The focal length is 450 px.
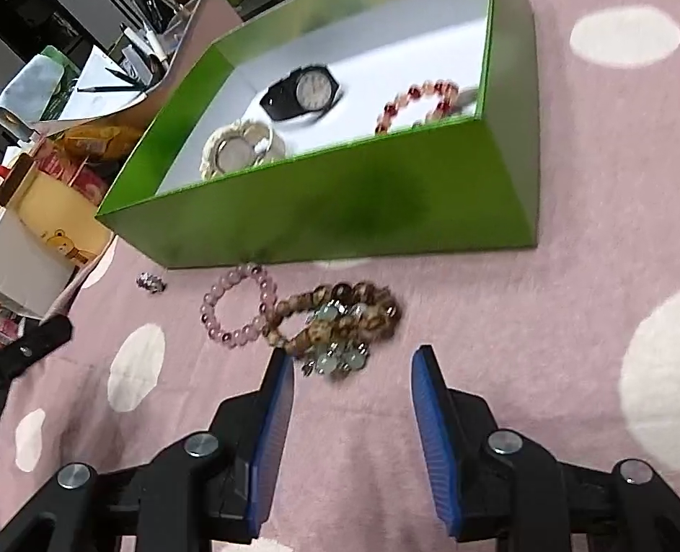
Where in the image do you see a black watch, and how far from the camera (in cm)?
(306, 93), 30.2 cm

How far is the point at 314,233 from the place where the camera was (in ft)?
0.691

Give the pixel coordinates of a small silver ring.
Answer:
[150,280]

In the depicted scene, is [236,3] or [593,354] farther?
[236,3]

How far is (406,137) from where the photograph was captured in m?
0.137

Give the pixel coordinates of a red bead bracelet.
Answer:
[420,104]

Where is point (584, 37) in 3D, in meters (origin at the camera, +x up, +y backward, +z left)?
(0.144, -0.212, -0.149)

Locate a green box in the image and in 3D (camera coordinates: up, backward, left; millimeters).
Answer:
(334,212), at (27, -189, 3)

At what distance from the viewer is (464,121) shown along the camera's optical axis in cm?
12.3

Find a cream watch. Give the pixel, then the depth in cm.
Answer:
[240,147], 31.4 cm

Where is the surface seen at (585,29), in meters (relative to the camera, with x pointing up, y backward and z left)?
(0.151, -0.214, -0.152)

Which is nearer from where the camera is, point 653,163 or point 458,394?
point 458,394

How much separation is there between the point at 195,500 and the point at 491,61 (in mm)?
152

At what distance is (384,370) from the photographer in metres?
0.184

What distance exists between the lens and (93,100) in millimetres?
421

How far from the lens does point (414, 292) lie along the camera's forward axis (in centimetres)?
19.5

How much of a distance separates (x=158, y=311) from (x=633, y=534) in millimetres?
315

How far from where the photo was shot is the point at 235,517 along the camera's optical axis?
0.070 metres

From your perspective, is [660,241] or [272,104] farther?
[272,104]

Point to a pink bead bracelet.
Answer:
[236, 311]

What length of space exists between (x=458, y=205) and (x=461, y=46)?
0.569 feet

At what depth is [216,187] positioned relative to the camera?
0.647 feet

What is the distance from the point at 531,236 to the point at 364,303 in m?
0.078
